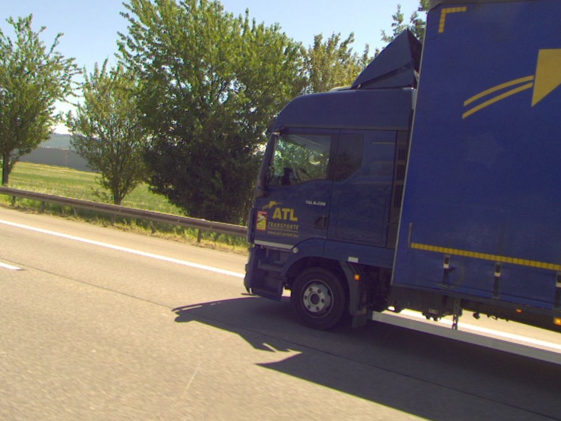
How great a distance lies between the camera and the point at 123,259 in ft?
35.1

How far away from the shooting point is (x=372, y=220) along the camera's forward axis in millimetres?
6347

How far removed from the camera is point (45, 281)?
293 inches

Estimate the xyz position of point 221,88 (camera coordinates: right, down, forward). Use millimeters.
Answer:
(-2607, -5141, 23013)

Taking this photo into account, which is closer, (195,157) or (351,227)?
(351,227)

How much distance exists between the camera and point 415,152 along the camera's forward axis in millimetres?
6172

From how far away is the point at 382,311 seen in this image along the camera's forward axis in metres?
6.26

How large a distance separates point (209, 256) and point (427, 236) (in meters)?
8.09

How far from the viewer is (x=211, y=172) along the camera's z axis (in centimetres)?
2244

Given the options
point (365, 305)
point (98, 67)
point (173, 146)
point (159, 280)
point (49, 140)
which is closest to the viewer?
point (365, 305)

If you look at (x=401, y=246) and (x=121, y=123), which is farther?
(x=121, y=123)

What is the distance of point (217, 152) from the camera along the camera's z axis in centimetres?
2225

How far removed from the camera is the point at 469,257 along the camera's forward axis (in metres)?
5.62

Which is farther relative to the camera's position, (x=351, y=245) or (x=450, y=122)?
(x=351, y=245)

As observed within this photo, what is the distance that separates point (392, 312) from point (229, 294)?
3041mm

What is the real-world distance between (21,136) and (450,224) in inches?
1193

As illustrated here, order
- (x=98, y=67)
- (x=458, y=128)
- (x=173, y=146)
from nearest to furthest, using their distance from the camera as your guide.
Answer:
1. (x=458, y=128)
2. (x=173, y=146)
3. (x=98, y=67)

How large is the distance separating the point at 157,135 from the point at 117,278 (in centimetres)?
1570

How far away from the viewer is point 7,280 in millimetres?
7233

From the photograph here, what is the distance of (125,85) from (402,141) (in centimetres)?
2305

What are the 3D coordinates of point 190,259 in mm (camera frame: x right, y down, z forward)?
(-2078, 1095, 12198)

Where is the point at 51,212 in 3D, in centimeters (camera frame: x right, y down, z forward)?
(-944, 6, 2160)

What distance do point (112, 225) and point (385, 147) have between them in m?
14.4
